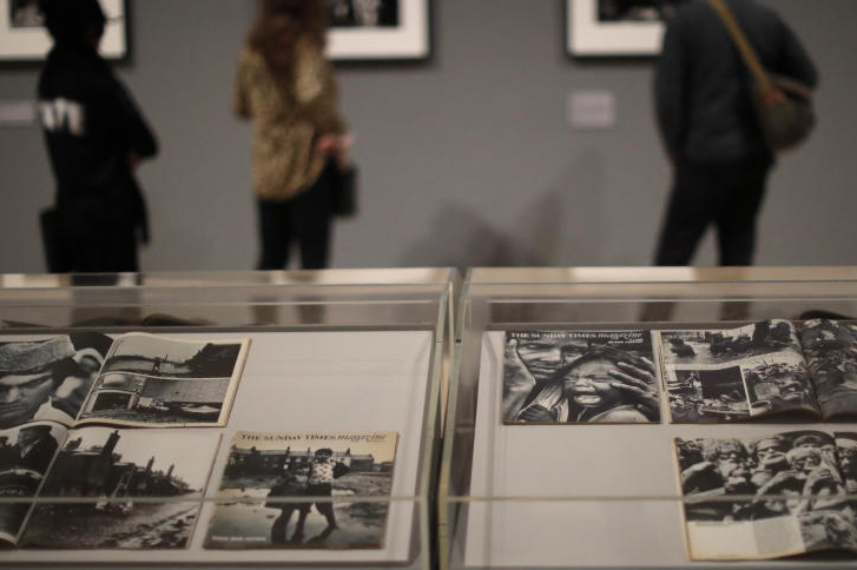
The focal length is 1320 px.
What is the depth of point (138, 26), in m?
4.921
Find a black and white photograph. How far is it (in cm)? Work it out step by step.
Pixel: (123, 489)
Endpoints: (28, 519), (212, 461)
Span in pixels = √((212 − 28)² + (519 − 461)²) = 193 px
True span ≈ 31.9 cm
Distance from the camera = focal length × true span / span in pixels = 1320 × 31.9 / 193 = 218.2 cm
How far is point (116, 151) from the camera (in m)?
3.781
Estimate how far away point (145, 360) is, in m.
2.375
